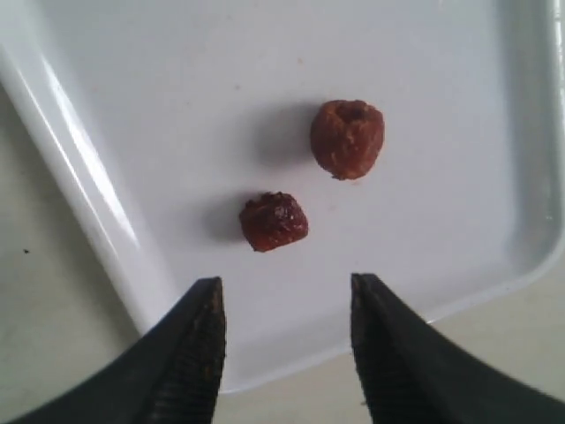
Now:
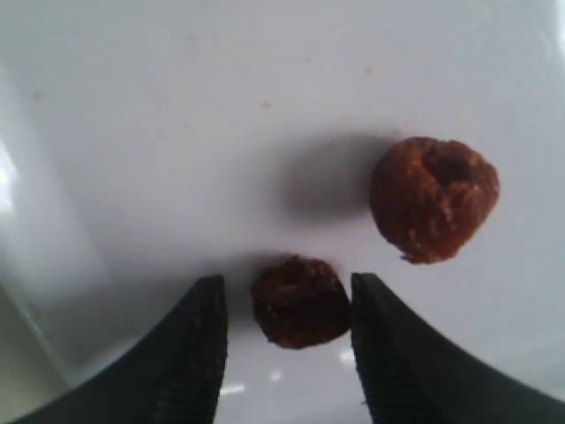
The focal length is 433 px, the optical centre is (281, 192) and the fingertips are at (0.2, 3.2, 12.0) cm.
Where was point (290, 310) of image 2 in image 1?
[265, 222]
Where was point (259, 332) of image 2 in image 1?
[247, 245]
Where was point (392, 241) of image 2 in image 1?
[325, 168]
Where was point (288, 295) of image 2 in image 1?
[262, 210]
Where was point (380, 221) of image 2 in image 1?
[318, 156]
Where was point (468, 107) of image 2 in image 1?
[367, 81]
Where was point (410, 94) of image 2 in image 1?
[328, 74]
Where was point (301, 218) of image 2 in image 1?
[268, 164]
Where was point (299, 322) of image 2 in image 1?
[271, 227]
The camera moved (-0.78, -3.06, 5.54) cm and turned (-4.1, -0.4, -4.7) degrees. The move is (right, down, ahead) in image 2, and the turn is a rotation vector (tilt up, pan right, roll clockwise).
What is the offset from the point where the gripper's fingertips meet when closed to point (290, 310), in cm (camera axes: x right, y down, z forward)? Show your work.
Match in image 1: (265, 222)
Lens distortion: small
Corrected for the turn = (265, 222) rotated by (4.1, 0.4, 4.7) degrees = (267, 190)
Disparity in y = 190 − 310 = -120 px
Pixels from centre = 190 − 192 = -2 px
Depth = (focal length × move down − pixels from centre × move ahead) / disparity = (433 × (-3.06) − (-2) × 5.54) / (-120) = (-1324.98 − (-11.08)) / (-120) = -1313.9 / (-120) = 10.9 cm
Right of the camera = (x − centre x) × depth / focal length = (290 − 281) × 10.9 / 433 = 0.2 cm
Down from the camera = (y − centre y) × depth / focal length = (310 − 192) × 10.9 / 433 = 3.0 cm
From the fingertips = (right, down, depth) − fingertips = (0.2, 3.0, 10.9) − (0.2, 3.2, 12.0) = (0.0, -0.2, -1.1) cm
Between the fingers? yes
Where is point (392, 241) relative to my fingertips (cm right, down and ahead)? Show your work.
Match in image 1: (325, 168)
Lens distortion: small
Corrected for the turn = (325, 168) rotated by (4.1, 0.4, 4.7) degrees = (331, 141)
Disparity in y = 141 − 241 = -100 px
Pixels from centre = 141 − 192 = -51 px
Depth = (focal length × move down − pixels from centre × move ahead) / disparity = (433 × (-3.06) − (-51) × 5.54) / (-100) = (-1324.98 − (-282.54)) / (-100) = -1042.44 / (-100) = 10.4 cm
Right of the camera = (x − centre x) × depth / focal length = (392 − 281) × 10.4 / 433 = 2.7 cm
Down from the camera = (y − centre y) × depth / focal length = (241 − 192) × 10.4 / 433 = 1.2 cm
From the fingertips = (right, down, depth) − fingertips = (2.7, 1.2, 10.4) − (0.2, 3.2, 12.0) = (2.5, -2.0, -1.6) cm
Between the fingers? no
